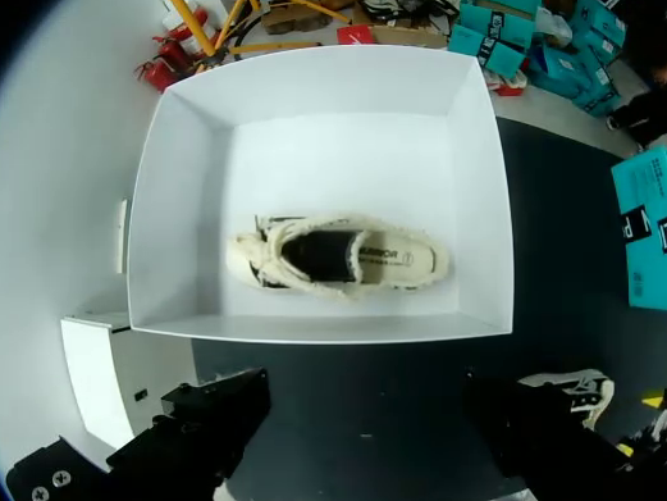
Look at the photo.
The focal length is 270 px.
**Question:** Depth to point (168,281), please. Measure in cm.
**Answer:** ~30.3 cm.

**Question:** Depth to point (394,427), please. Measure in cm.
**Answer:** ~31.3 cm.

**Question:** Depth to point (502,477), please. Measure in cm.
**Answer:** ~27.5 cm.

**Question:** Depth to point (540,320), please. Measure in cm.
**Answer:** ~30.4 cm.

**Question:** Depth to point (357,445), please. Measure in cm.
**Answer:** ~31.6 cm.

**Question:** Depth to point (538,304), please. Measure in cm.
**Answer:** ~30.7 cm.

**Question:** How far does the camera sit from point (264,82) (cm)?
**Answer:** ~29.3 cm.

